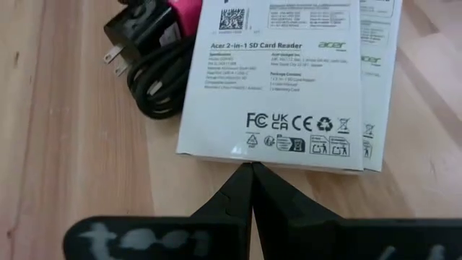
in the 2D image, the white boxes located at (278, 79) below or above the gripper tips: above
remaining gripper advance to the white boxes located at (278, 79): 1.7 centimeters
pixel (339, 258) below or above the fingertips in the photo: below
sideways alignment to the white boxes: right 1.2 centimeters
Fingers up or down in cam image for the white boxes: up
